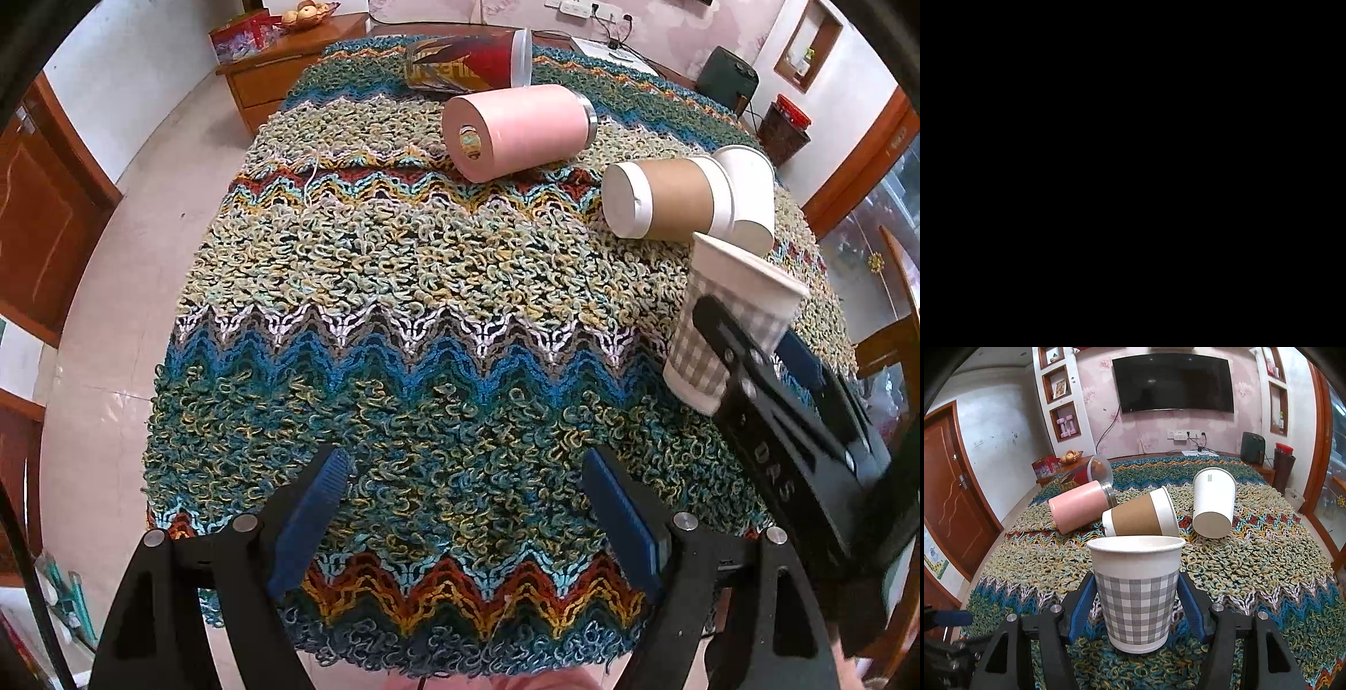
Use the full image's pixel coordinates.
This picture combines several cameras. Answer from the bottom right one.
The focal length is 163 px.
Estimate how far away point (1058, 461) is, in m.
1.229
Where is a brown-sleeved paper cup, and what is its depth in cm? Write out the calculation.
Position in the image: (1140, 516)
Endpoints: (1104, 529), (1174, 511)
Span in pixels = √((1174 - 1104)² + (529 - 511)²) = 72 px
Real span ≈ 8.0 cm
Depth = focal length × real span / span in pixels = 163 × 8.0 / 72 = 18.1 cm
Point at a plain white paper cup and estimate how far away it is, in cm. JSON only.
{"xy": [1213, 503], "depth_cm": 17.8}
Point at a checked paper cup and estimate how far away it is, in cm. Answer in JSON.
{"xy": [1139, 595], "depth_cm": 8.8}
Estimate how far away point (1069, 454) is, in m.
1.237
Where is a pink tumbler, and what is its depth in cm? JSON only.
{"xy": [1079, 511], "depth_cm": 23.3}
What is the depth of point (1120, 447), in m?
1.465
